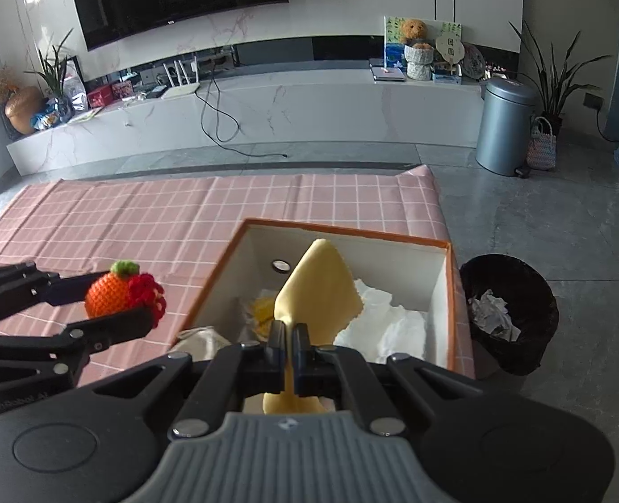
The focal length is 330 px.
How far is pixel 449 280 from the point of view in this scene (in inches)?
10.82

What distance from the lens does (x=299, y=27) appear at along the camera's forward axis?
1.365 m

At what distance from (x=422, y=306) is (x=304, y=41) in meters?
1.531

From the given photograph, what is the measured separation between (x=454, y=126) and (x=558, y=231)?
2.228ft

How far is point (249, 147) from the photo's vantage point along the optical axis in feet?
5.169

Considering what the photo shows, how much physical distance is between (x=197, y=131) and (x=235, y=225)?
49.80 inches

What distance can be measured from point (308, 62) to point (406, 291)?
152.4 centimetres

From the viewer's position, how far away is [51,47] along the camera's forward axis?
1.371 metres

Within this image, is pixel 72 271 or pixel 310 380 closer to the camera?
pixel 310 380

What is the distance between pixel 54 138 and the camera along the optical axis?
1.607 metres

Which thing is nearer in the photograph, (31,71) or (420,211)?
(420,211)

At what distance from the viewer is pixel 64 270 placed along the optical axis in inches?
18.63

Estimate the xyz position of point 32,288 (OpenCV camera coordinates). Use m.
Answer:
(-0.176, 0.024, 0.159)

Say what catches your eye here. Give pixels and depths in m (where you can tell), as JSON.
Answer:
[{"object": "pink checked tablecloth", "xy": [140, 215], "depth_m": 0.566}, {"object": "box", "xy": [215, 282], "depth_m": 0.296}, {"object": "black waste bin", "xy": [514, 311], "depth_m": 0.650}, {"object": "pale yellow cloth", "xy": [318, 291]}]

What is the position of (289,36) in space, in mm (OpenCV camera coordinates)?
(-85, -1057, 1407)

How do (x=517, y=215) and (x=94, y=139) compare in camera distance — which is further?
(x=94, y=139)

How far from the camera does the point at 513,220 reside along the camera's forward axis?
107.9 centimetres

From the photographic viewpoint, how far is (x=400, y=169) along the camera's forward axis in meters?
1.353
